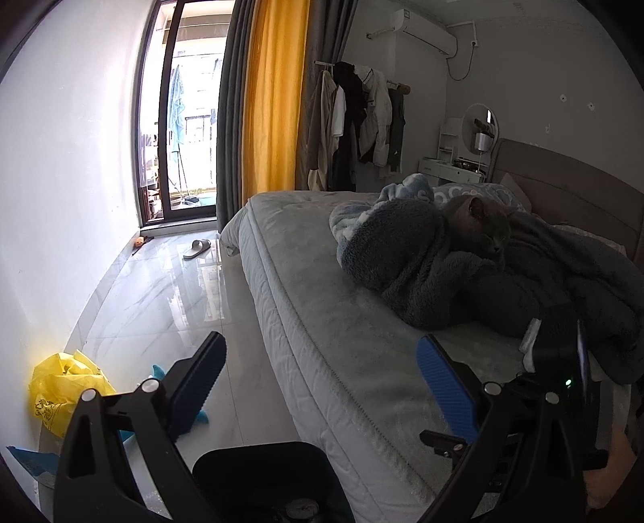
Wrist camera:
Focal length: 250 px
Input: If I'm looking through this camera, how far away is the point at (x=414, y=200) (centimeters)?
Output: 39.9 cm
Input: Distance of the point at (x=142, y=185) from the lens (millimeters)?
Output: 1605 mm
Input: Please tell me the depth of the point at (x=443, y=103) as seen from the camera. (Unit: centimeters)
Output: 203.8 cm
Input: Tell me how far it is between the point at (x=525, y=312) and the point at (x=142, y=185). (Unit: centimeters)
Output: 238.0 cm
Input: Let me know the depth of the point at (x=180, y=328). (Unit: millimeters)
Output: 887 mm
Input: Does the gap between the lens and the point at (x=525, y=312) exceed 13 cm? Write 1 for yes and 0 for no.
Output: 1
